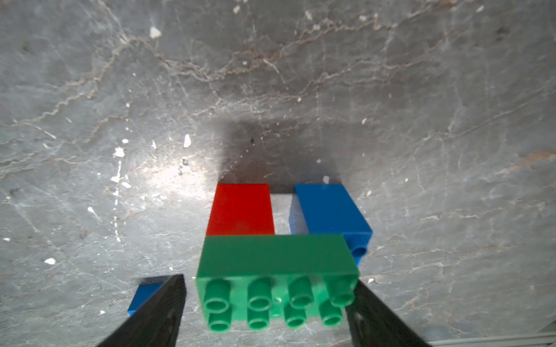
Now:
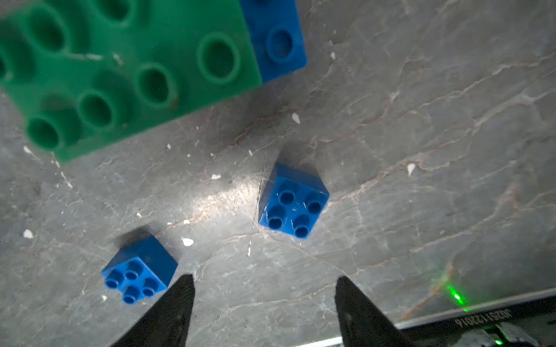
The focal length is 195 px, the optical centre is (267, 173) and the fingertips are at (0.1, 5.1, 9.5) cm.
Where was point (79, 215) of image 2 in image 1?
[114, 259]
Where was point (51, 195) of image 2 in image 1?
[94, 242]
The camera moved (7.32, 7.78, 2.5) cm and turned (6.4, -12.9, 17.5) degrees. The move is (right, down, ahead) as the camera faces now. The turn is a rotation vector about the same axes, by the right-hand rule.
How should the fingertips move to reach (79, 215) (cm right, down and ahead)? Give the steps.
In image 1: (114, 259)
Lens distortion: small
Corrected for the turn = (114, 259) rotated by (-6.4, 12.9, -17.5) degrees = (200, 308)
Disparity in x = 200 − 79 = 121 px
Pixels from centre = 200 − 267 = -67 px
Depth = (focal length × move right − pixels from centre × move ahead) ÷ disparity = (195 × 7.32 − (-67) × 2.5) ÷ 121 = (1427.4 − (-167.5)) ÷ 121 = 1594.9 ÷ 121 = 13.2 cm
Right of the camera ≈ -12.8 cm
Down from the camera ≈ 2.6 cm
Offset = (right, down, depth) − fingertips = (-12.8, 2.6, 13.2) − (0.1, 5.1, 9.5) = (-12.9, -2.5, 3.7) cm
Is that point where the fingertips would close? no
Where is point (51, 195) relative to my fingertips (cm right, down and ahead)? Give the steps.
In image 1: (94, 242)
Lens distortion: small
Corrected for the turn = (94, 242) rotated by (-6.4, 12.9, -17.5) degrees = (180, 295)
Disparity in x = 180 − 51 = 129 px
Pixels from centre = 180 − 267 = -87 px
Depth = (focal length × move right − pixels from centre × move ahead) ÷ disparity = (195 × 7.32 − (-87) × 2.5) ÷ 129 = (1427.4 − (-217.5)) ÷ 129 = 1644.9 ÷ 129 = 12.8 cm
Right of the camera = (x − centre x) × depth ÷ focal length = (51 − 267) × 12.8 ÷ 195 = -14.2 cm
Down from the camera = (y − centre y) × depth ÷ focal length = (195 − 173) × 12.8 ÷ 195 = 1.4 cm
Offset = (right, down, depth) − fingertips = (-14.2, 1.4, 12.8) − (0.1, 5.1, 9.5) = (-14.3, -3.7, 3.3) cm
Is that point where the fingertips would close? no
